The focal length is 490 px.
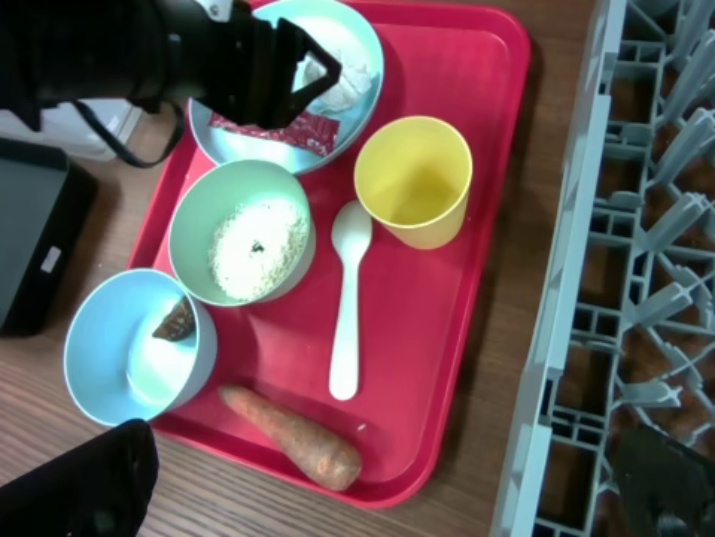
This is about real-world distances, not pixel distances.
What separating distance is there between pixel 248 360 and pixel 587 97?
314 millimetres

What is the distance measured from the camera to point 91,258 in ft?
1.540

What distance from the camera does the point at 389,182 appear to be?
0.356 metres

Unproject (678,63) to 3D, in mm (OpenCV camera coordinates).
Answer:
(244, -156, 350)

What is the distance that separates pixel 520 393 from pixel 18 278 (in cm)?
47.3

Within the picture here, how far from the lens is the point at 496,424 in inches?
13.10

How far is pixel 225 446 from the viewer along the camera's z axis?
0.372 metres

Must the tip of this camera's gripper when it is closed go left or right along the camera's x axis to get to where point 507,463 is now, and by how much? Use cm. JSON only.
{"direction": "right", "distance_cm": 9.2}

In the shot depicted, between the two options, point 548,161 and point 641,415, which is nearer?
point 641,415

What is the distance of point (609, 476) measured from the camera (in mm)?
296

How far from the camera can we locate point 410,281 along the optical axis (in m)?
0.375

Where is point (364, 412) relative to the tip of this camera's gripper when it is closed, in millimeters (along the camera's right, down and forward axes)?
(0, 72, 264)

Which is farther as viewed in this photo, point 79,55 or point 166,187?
point 166,187

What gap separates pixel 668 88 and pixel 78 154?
0.541 m

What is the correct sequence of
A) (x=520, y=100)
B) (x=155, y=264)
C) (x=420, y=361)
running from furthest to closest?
(x=155, y=264) > (x=520, y=100) > (x=420, y=361)

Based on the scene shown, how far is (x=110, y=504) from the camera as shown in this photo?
0.272 feet

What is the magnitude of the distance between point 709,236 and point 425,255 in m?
0.197

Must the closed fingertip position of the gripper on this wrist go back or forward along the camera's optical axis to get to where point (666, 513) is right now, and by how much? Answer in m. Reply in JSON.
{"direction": "back", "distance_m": 0.018}

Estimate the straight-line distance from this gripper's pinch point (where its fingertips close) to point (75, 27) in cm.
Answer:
25.0

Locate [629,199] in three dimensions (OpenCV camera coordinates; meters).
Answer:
(0.190, -0.048, 0.325)

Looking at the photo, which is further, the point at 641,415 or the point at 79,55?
the point at 641,415

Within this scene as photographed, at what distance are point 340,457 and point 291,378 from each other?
8.0cm

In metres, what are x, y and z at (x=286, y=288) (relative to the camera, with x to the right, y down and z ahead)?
(-0.055, 0.016, 0.385)

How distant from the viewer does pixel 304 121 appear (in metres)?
0.420

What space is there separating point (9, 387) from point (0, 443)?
0.159 feet

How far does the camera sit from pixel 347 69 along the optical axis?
1.436 feet

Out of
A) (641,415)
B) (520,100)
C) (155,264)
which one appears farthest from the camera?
(155,264)
